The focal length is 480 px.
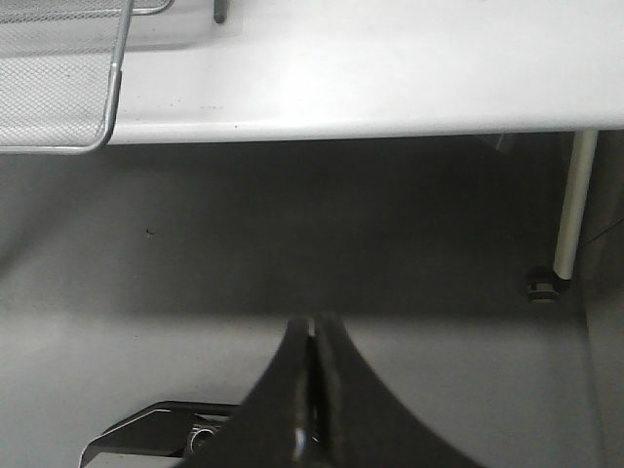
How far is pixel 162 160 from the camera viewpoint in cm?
128.5

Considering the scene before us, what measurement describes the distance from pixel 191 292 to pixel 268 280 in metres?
0.194

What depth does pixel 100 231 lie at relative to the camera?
1.260 metres

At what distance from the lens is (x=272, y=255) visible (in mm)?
1173

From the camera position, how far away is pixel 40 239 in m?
1.279

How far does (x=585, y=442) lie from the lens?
37.63 inches

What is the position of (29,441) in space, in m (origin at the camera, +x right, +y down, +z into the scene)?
(-0.643, 0.503, 1.114)

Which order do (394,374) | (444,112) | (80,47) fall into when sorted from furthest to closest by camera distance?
(394,374) → (80,47) → (444,112)

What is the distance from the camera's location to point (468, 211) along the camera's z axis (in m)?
1.131

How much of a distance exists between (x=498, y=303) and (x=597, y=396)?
257 mm

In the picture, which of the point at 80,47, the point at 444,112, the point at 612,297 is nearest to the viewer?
the point at 444,112

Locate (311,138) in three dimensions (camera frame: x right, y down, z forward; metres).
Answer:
(0.002, -0.075, 0.429)

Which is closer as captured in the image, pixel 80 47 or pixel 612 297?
pixel 80 47

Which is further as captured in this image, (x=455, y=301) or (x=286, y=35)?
(x=455, y=301)

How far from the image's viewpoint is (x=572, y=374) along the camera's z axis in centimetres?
100.1

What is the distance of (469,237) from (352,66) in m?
0.780

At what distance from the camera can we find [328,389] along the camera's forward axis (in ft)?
0.274

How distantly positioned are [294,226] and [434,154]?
0.382 metres

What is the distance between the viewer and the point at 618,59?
1.324 ft

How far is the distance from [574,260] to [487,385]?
31.6cm

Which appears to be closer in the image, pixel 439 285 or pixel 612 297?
pixel 612 297

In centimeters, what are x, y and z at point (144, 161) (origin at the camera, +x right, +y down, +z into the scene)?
(-44.0, -16.5, 129.3)

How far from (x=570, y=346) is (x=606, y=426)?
160 millimetres
